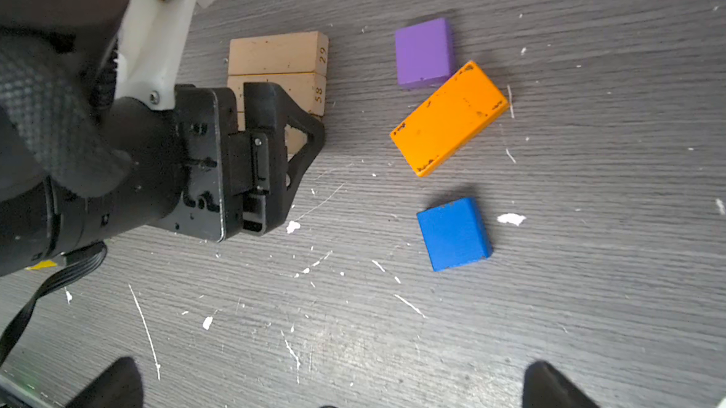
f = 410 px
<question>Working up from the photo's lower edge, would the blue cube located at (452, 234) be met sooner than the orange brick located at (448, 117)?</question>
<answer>Yes.</answer>
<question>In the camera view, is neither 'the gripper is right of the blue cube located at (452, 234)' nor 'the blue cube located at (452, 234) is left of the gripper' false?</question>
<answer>No.</answer>
